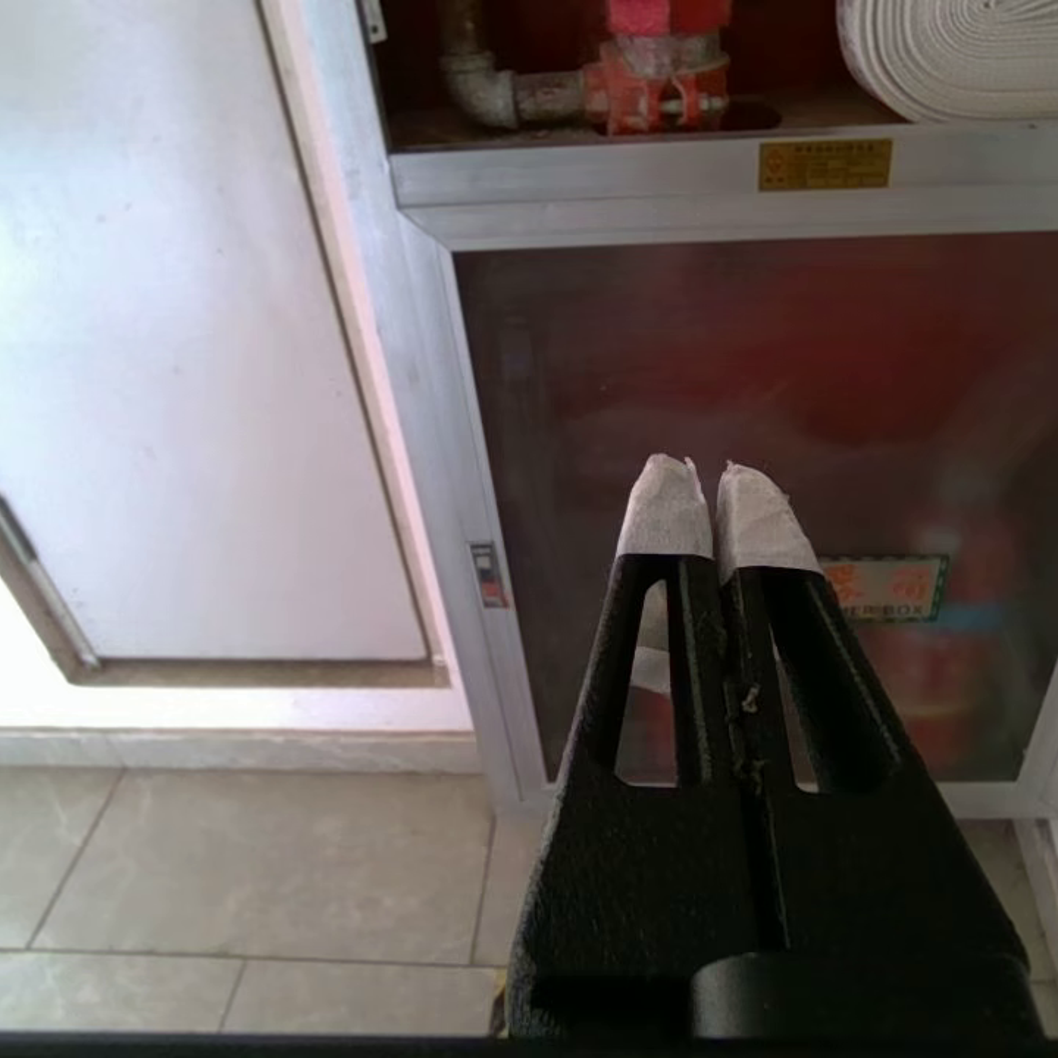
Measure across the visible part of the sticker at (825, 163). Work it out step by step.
Actual size: about 9.0 cm
Edge pixels: (761, 166), (890, 161)
Size in the image = sqrt((890 - 761)^2 + (166 - 161)^2) = 129 px
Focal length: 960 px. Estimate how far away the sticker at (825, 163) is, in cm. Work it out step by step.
Depth = focal length * actual size / size in the image = 960 * 9.0 / 129 = 67.0 cm
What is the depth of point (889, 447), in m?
0.81
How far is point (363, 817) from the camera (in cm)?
138.3
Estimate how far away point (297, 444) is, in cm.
111.7
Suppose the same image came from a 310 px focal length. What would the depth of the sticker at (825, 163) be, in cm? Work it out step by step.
Depth = focal length * actual size / size in the image = 310 * 9.0 / 129 = 21.6 cm
